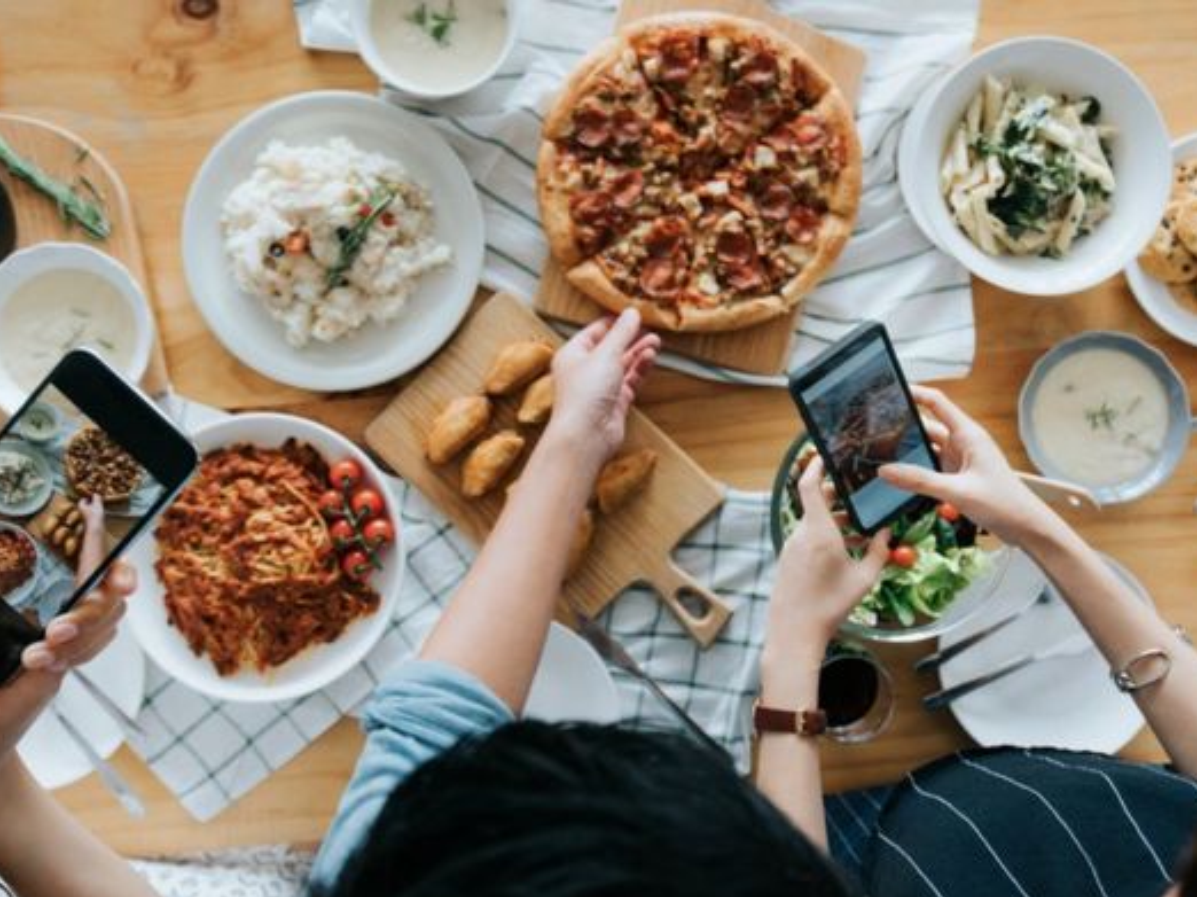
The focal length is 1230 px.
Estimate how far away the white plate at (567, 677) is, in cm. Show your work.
Opposite edges: (556, 621), (556, 720)
Physical size ≈ 16.4 cm
Apparent size = 720 - 621 = 99 px
Distance from the camera = focal length · physical size / apparent size = 1230 · 16.4 / 99 = 203.8 cm
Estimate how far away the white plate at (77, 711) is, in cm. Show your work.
Opposite edges: (144, 657), (33, 774)
Physical size ≈ 26.5 cm
Apparent size = √((144 - 33)² + (774 - 657)²) = 161 px
Distance from the camera = focal length · physical size / apparent size = 1230 · 26.5 / 161 = 202.5 cm
